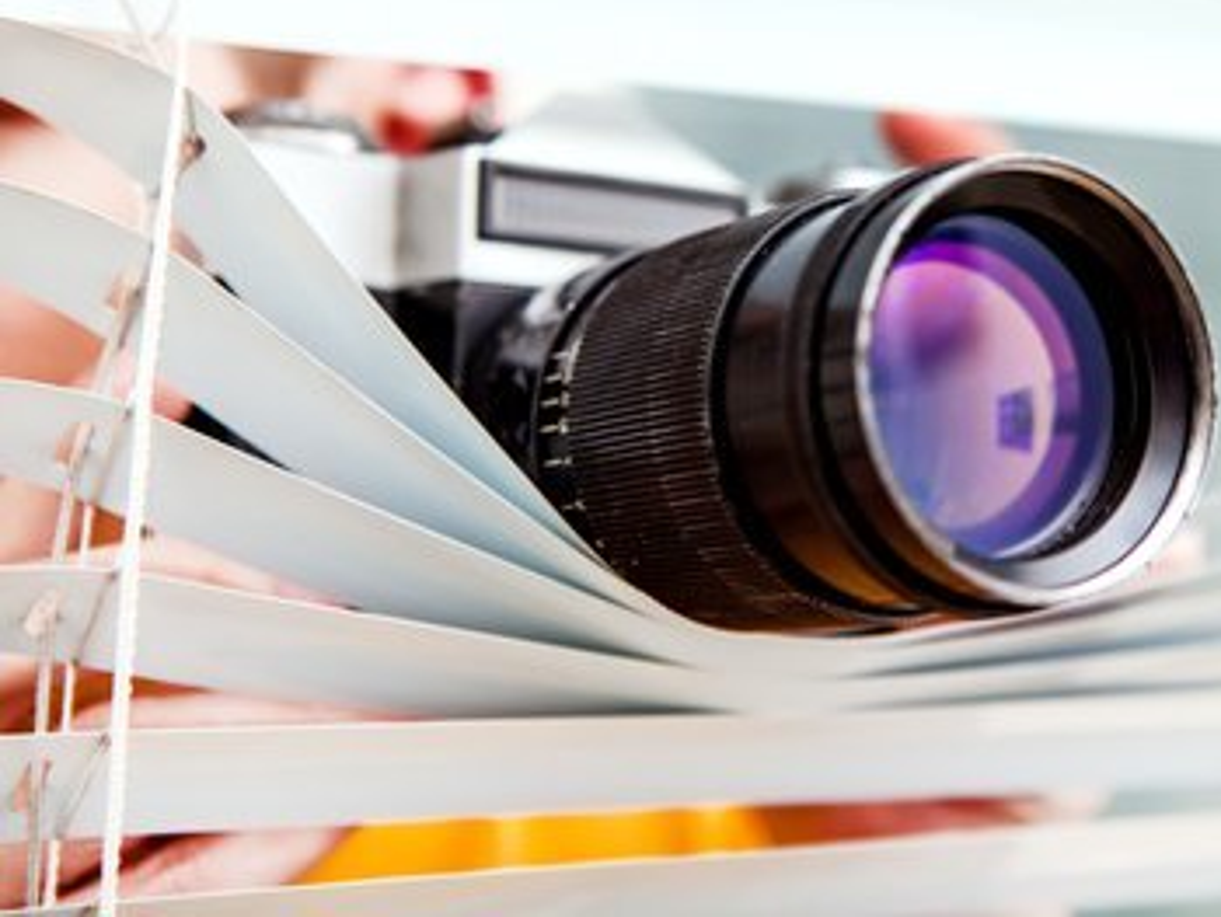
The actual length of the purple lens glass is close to 52 millimeters.
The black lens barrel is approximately 63 millimeters in width.
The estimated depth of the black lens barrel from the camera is 466 millimeters.
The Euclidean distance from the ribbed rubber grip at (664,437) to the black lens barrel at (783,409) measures 38 millimeters.
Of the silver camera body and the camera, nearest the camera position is the camera.
